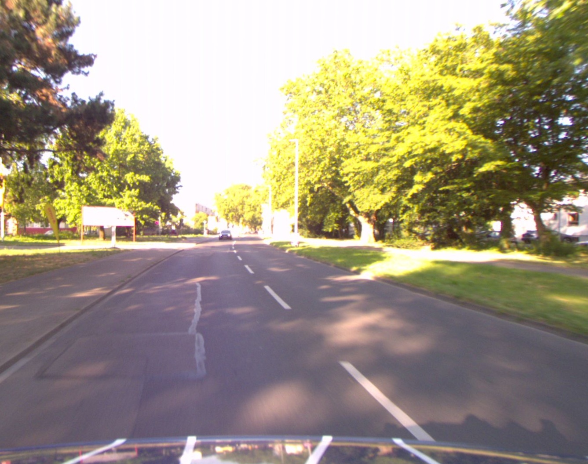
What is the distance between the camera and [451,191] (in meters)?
29.7

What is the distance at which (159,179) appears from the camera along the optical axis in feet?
144

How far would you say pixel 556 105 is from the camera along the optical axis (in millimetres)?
28287

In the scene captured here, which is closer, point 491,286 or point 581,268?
point 491,286

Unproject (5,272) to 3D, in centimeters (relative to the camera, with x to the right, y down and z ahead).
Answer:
(-903, 126, 1073)

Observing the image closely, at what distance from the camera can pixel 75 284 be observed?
10.0m

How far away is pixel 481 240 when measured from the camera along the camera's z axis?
1263 inches

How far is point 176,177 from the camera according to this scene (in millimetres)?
47480

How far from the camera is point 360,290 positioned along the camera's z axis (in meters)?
10.4

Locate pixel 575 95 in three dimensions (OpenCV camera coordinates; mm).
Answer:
(14895, -7629, 27383)

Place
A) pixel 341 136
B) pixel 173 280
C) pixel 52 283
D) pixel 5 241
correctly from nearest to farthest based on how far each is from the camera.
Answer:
pixel 52 283 → pixel 173 280 → pixel 5 241 → pixel 341 136

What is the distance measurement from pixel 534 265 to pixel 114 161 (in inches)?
1127

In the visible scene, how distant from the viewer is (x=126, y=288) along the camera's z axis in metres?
10.4

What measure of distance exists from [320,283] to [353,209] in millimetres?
39333

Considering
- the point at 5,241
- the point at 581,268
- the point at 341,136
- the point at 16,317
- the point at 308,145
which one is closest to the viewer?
the point at 16,317

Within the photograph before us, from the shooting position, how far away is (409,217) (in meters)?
33.2

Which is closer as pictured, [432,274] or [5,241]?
[432,274]

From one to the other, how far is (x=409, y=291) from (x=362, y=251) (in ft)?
35.5

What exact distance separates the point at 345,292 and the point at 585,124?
21.9m

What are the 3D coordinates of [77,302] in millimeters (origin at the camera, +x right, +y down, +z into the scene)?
(-4698, 1533, 7792)

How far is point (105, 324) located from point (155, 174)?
3375 centimetres

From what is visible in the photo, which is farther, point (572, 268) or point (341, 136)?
point (341, 136)

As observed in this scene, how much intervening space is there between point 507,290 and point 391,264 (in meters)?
5.16
